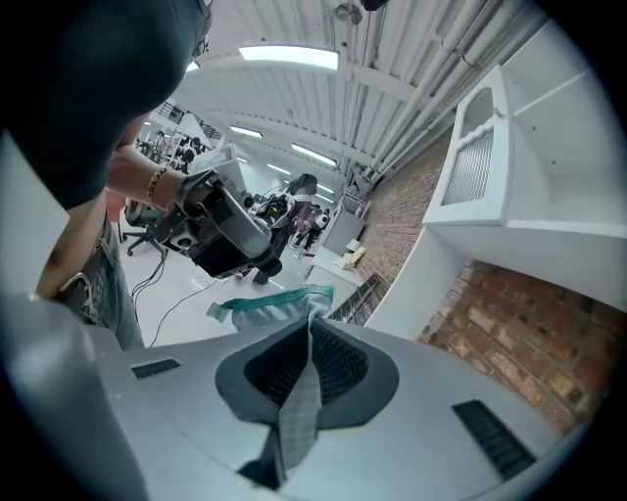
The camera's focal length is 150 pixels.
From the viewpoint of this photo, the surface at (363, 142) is 254.0 cm away.
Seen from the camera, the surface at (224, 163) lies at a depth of 14.9 cm.
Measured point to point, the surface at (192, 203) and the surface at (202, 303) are 144.0 cm apart.
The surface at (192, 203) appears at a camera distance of 13.8 cm.
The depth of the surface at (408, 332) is 48.9 cm.
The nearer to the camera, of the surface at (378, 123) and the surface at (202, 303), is the surface at (202, 303).
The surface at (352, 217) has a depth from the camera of 268.6 cm.
